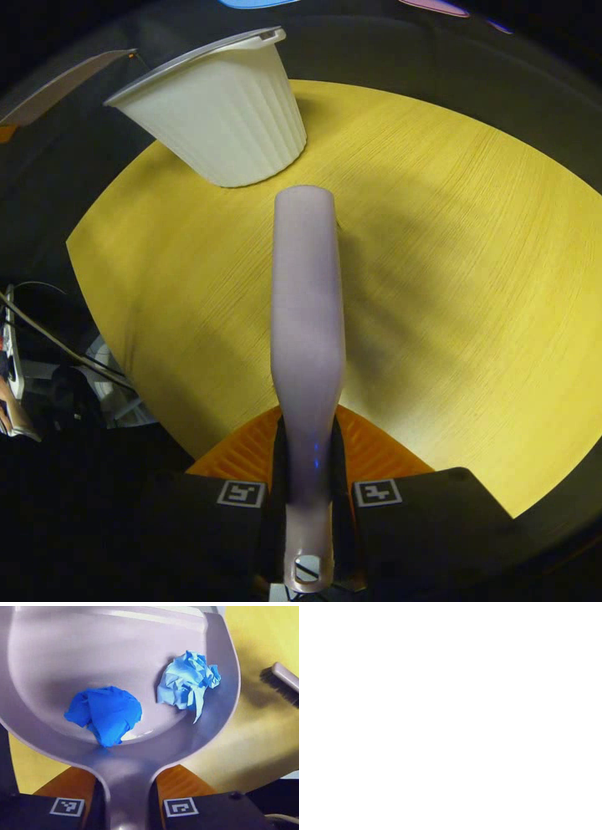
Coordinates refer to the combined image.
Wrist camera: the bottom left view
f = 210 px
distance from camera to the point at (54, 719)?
135 mm or so.
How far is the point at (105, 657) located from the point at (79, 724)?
Around 59 mm, point to point.
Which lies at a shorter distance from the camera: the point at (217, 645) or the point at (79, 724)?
the point at (79, 724)
